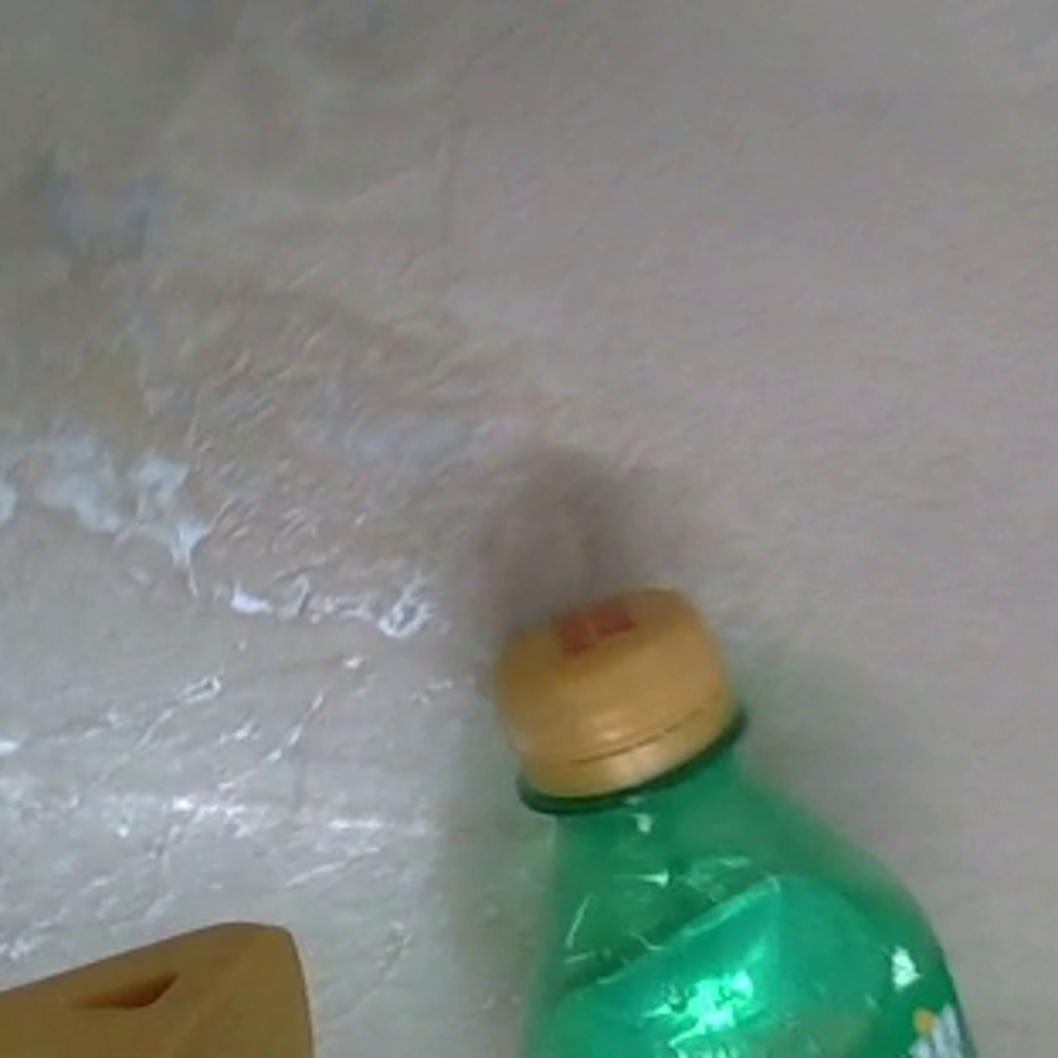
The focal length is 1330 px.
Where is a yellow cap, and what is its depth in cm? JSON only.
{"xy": [618, 696], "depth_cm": 16.5}
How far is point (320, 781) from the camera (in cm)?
18.4
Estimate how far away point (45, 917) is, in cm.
17.4
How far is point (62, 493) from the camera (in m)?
0.162
